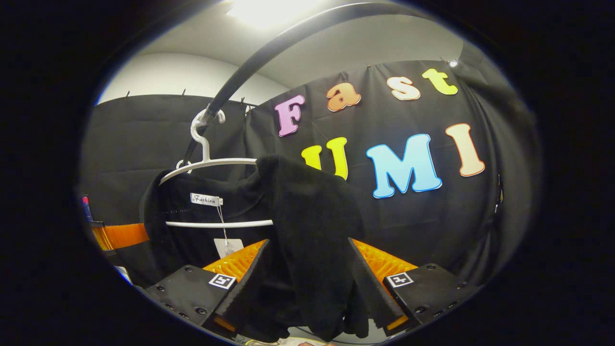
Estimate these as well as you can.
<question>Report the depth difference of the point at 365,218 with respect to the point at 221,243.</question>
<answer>By about 25.5 inches.</answer>
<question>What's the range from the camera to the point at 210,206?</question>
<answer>Approximately 8.3 inches.</answer>
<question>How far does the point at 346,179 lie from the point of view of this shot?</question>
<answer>The camera is 37.2 inches from the point at 346,179.</answer>
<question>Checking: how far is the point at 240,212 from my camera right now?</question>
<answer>I'd estimate 8.7 inches.</answer>
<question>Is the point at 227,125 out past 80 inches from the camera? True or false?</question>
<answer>false</answer>
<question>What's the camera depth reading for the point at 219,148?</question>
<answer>Its depth is about 43.9 inches.</answer>
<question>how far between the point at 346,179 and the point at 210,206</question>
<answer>Straight line: 32.9 inches.</answer>
